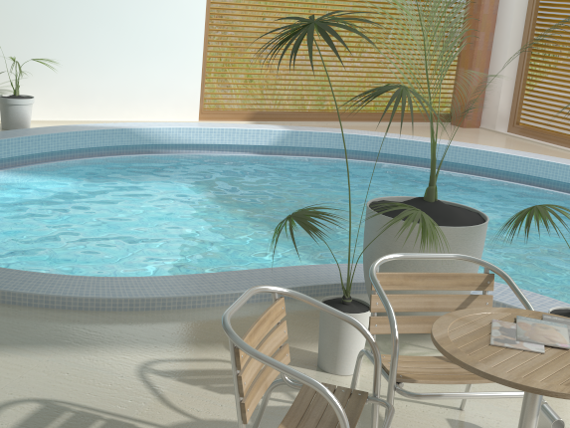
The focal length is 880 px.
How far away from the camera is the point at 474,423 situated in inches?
154

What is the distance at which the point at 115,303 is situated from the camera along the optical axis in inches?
187

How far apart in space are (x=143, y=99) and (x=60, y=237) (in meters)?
4.45

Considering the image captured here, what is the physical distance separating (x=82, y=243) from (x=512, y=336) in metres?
4.48

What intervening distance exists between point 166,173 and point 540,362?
7.10 m

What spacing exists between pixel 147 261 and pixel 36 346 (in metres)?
2.32

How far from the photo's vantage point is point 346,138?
11.1 metres

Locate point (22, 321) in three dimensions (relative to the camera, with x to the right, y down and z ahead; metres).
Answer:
(-1.37, 0.56, 4.51)

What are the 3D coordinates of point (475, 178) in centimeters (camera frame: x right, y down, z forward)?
(226, -42, 1075)

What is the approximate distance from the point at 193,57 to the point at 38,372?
7736 mm

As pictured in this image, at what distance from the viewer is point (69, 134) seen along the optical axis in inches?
379

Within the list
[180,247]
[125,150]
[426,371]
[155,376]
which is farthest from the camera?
[125,150]

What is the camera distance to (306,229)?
13.5ft

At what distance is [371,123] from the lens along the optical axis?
12.7 metres

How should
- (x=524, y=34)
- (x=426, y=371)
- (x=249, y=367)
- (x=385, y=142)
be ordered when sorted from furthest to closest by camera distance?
(x=524, y=34)
(x=385, y=142)
(x=426, y=371)
(x=249, y=367)

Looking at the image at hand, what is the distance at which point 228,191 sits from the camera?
8.95m

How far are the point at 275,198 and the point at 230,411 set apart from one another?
5153 mm

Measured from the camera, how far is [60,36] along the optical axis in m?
10.3

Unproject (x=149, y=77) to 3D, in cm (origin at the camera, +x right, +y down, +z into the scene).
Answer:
(-170, -171, 1099)

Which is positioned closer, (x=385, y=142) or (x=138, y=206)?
(x=138, y=206)

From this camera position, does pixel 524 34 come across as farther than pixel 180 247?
Yes

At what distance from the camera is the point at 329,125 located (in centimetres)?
1217

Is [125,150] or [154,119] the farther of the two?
[154,119]
